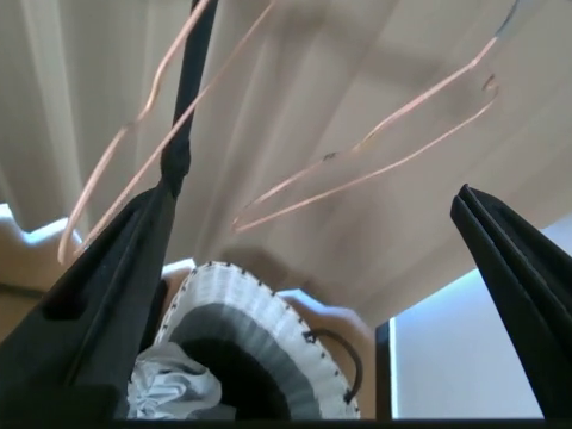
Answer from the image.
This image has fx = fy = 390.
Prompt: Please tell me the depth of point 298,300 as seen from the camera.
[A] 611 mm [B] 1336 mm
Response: B

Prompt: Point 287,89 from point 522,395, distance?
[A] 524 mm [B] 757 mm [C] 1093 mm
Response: B

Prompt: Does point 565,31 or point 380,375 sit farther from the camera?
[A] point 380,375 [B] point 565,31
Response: A

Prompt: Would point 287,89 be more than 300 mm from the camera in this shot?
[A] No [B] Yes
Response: B

